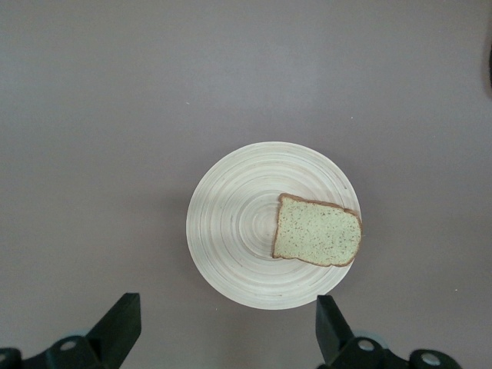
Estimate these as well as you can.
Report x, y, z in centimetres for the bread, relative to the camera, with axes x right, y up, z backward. (11.7, -7.4, -49.6)
